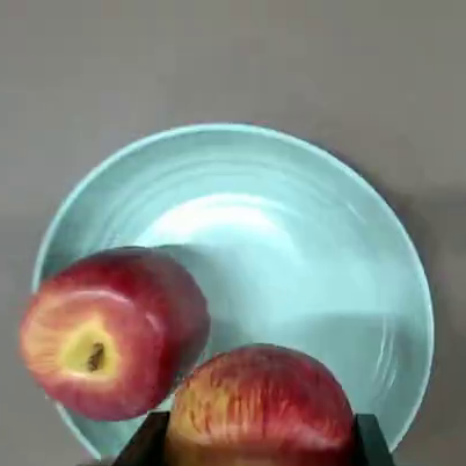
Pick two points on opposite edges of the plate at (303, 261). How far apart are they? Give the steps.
Actual size ≈ 18.1 cm
Edges: (85, 178), (432, 332)
Size in the image = √((432 − 85)² + (332 − 178)²) = 380 px
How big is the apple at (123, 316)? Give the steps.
Actual size ≈ 7.5 cm
Edges: (53, 398), (173, 260)
Size in the image = √((173 − 53)² + (398 − 260)²) = 183 px
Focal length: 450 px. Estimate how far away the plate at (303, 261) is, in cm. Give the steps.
Depth = focal length × actual size ÷ size in the image = 450 × 18.1 ÷ 380 = 21.4 cm
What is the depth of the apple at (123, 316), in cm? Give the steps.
Depth = focal length × actual size ÷ size in the image = 450 × 7.5 ÷ 183 = 18.4 cm
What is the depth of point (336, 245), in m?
0.22
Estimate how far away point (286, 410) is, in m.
0.13
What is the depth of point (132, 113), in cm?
23.4
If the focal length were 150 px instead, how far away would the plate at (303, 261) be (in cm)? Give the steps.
Depth = focal length × actual size ÷ size in the image = 150 × 18.1 ÷ 380 = 7.1 cm
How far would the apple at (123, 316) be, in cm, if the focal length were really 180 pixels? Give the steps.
Depth = focal length × actual size ÷ size in the image = 180 × 7.5 ÷ 183 = 7.4 cm
